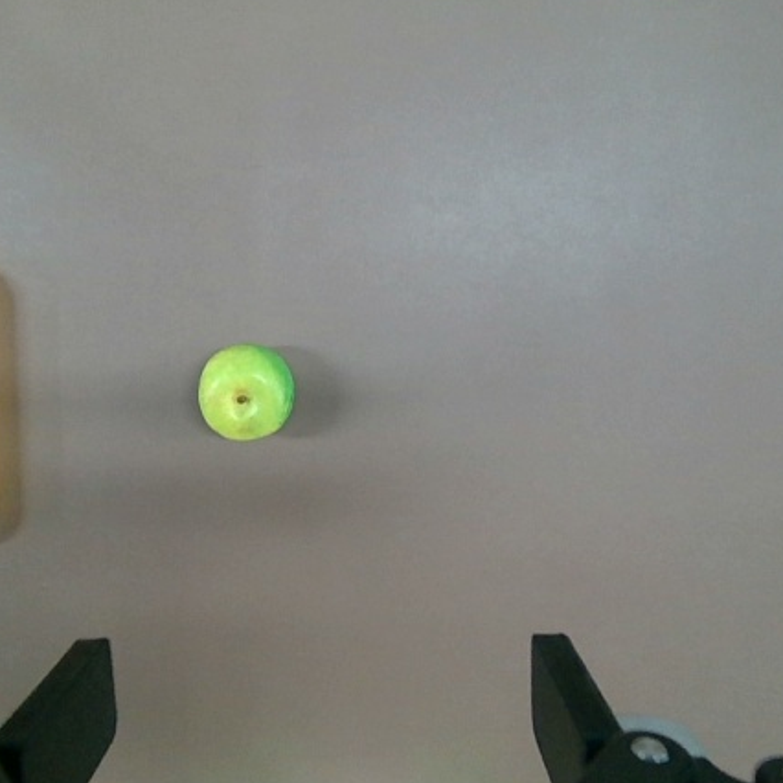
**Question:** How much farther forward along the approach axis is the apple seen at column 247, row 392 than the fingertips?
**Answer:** Around 42.2 cm to go.

